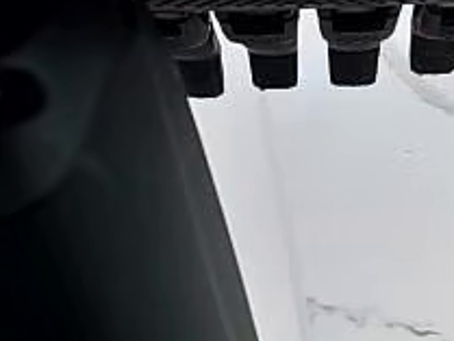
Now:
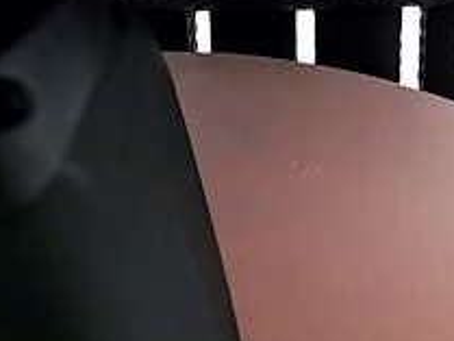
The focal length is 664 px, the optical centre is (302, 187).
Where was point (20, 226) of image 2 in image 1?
on the gripper
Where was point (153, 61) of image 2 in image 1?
on the gripper
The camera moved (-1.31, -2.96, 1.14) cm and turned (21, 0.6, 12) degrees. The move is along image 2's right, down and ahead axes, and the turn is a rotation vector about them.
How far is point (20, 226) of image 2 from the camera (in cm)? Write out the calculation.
Same point in image 1: it moves with the camera, so can't triangulate
Estimated depth ≈ 4.7 cm
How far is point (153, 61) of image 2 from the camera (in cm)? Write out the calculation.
Same point in image 1: it moves with the camera, so can't triangulate
Estimated depth ≈ 6.8 cm
